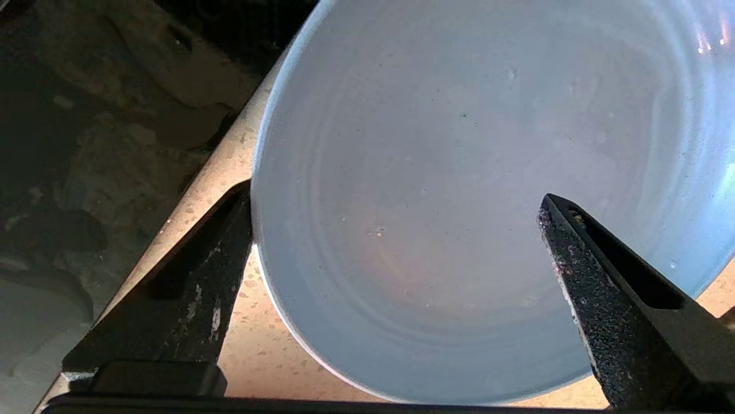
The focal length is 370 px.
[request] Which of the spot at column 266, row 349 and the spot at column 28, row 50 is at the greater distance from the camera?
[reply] the spot at column 266, row 349
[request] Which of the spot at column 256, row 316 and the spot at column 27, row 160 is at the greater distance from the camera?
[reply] the spot at column 256, row 316
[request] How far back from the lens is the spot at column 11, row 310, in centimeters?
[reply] approx. 13.6 centimeters
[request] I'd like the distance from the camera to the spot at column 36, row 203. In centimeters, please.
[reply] approx. 12.4 centimeters
